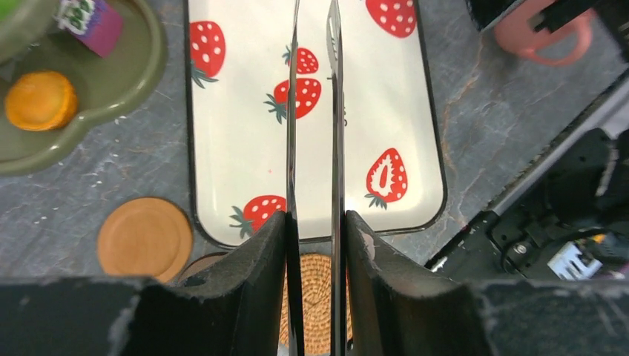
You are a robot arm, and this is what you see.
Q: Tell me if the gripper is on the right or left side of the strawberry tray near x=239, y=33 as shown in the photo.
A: Right.
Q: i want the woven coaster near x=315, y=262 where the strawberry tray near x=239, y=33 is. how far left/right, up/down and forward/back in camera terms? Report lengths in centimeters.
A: Left by 8.7 cm, up by 25.0 cm and forward by 3.3 cm.
